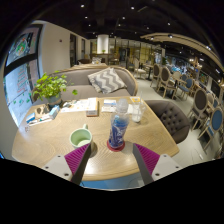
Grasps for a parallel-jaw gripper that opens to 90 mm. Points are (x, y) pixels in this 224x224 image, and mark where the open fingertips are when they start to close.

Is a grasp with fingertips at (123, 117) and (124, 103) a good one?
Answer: Yes

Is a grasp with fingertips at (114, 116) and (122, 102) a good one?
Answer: Yes

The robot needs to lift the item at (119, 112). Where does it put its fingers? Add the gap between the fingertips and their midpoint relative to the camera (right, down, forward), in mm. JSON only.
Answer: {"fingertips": [[112, 109], [130, 111]], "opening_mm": 54, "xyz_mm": [27, -2, 261]}

